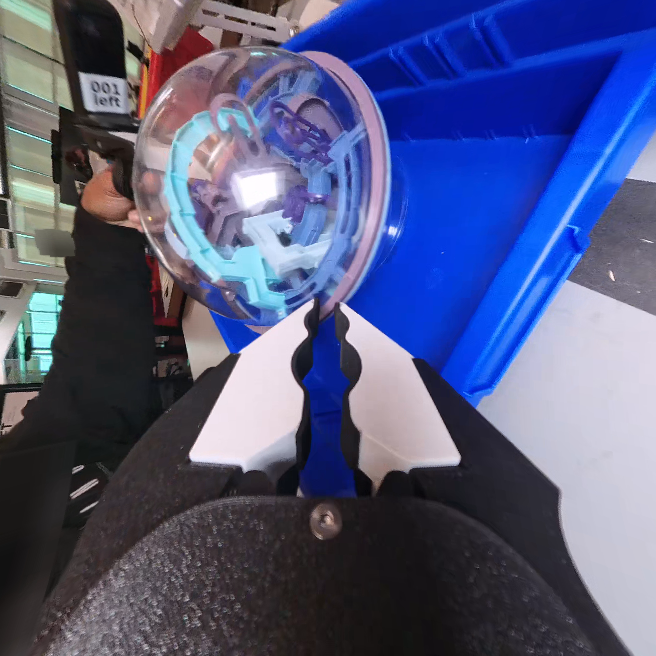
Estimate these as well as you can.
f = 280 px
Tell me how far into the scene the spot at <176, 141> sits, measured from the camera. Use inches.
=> 5.4 inches.
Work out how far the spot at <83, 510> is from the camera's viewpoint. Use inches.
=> 18.3 inches.
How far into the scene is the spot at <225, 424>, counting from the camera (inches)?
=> 2.8 inches.
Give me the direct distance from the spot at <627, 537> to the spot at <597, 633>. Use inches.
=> 4.9 inches.
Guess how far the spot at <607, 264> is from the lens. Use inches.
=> 5.1 inches.
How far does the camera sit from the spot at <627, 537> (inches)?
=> 4.6 inches.
